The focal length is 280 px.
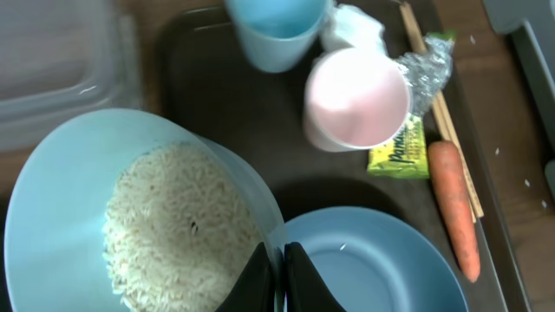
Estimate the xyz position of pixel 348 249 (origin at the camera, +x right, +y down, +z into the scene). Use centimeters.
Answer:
(6.5, 8.7, 26.5)

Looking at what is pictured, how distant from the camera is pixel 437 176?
266 millimetres

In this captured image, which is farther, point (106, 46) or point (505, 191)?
point (505, 191)

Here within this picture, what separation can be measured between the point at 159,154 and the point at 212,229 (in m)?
0.041

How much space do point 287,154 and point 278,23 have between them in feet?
0.385

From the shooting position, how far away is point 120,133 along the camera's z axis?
117 millimetres

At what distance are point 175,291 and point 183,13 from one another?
271 mm

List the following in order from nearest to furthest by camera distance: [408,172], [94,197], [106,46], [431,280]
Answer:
1. [94,197]
2. [106,46]
3. [431,280]
4. [408,172]

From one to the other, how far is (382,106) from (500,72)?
201 millimetres

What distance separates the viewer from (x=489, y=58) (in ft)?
1.026

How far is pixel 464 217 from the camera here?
25.8 centimetres

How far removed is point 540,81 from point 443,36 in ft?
0.423

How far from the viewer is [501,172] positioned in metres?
0.296

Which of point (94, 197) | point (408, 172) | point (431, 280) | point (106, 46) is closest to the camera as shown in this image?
point (94, 197)

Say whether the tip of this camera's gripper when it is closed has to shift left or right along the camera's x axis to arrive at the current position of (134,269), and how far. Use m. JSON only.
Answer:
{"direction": "left", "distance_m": 0.066}

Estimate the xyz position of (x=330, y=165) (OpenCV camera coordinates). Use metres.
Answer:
(0.050, 0.009, 0.279)

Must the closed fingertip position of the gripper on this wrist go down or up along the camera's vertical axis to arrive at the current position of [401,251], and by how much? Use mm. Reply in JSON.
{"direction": "down", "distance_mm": 50}

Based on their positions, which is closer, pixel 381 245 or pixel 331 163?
pixel 381 245

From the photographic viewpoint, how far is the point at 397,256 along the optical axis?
25.2 centimetres

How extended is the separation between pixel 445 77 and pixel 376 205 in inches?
5.26

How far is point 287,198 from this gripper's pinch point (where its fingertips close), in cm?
17.6

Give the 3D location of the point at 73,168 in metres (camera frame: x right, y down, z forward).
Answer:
(-0.088, 0.005, 0.119)

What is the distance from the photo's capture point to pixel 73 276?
0.124m

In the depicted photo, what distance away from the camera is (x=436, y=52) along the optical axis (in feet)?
0.806

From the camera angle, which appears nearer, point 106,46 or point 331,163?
point 106,46

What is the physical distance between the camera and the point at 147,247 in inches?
5.07

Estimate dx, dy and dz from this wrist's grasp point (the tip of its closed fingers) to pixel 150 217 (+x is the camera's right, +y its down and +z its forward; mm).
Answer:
(-58, -6, 33)
